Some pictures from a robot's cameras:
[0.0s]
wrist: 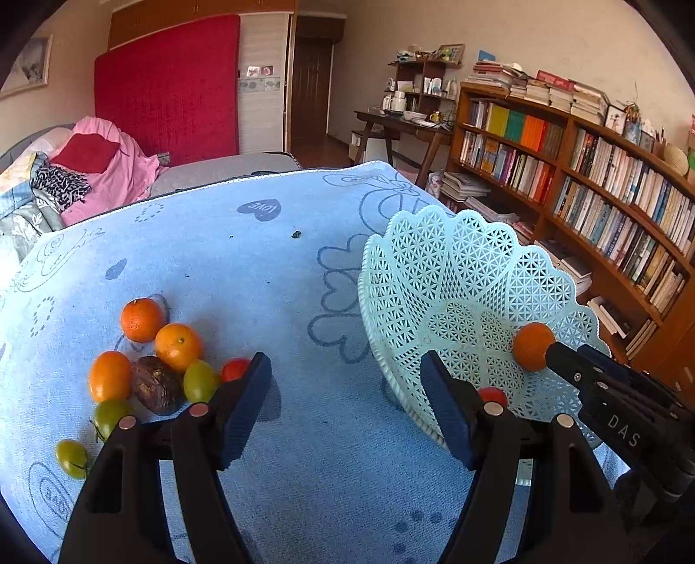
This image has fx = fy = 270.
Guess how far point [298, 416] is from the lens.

Maybe 15.3 cm.

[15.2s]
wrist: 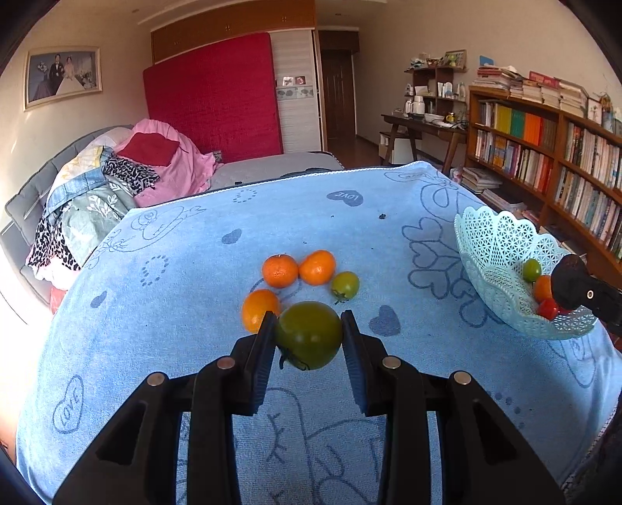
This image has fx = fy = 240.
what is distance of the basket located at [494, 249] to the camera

It's roughly 25.0 cm from the lens.

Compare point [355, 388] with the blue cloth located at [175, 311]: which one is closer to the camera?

That's point [355, 388].

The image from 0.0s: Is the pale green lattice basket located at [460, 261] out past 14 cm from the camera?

Yep.

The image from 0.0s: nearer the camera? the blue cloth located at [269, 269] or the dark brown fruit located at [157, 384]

The dark brown fruit, by the look of it.

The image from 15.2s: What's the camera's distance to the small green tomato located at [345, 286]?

I'd say 22.8 cm.

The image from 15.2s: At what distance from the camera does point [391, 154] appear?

Roughly 253.4 cm from the viewpoint.

